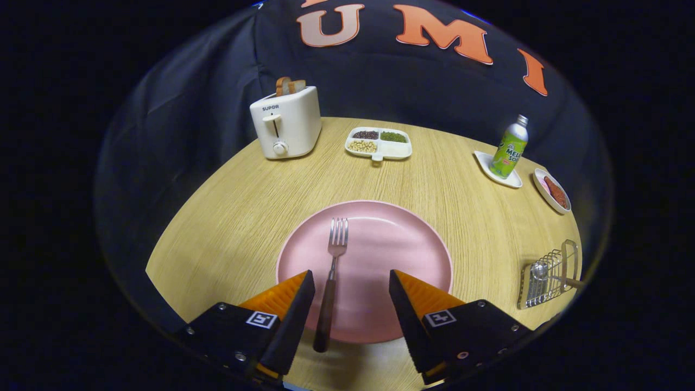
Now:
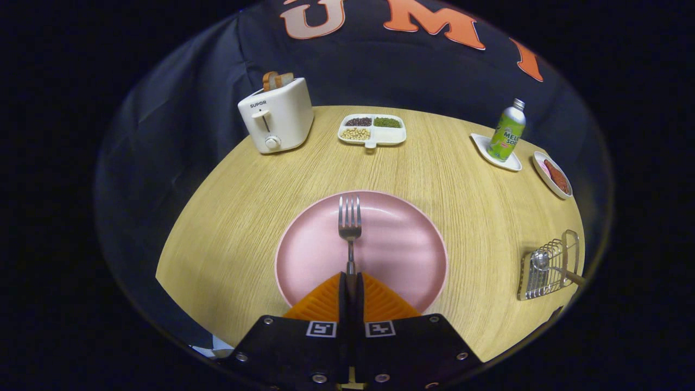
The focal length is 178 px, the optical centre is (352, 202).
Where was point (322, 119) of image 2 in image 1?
[330, 130]
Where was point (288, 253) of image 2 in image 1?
[290, 258]
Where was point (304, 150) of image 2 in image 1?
[310, 159]
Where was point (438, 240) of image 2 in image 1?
[443, 250]
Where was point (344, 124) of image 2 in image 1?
[351, 136]
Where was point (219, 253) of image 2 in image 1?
[215, 255]
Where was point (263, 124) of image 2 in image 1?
[273, 129]
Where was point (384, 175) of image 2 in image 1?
[390, 187]
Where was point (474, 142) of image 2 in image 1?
[477, 159]
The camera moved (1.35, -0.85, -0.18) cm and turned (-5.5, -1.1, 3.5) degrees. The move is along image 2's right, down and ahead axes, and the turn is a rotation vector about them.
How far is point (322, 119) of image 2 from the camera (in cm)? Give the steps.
Same point in image 1: (330, 130)
Lens distortion: too large to triangulate
Estimated depth ≈ 48.6 cm
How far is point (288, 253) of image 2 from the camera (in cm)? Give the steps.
Same point in image 1: (290, 258)
Lens distortion: too large to triangulate
Estimated depth ≈ 20.4 cm
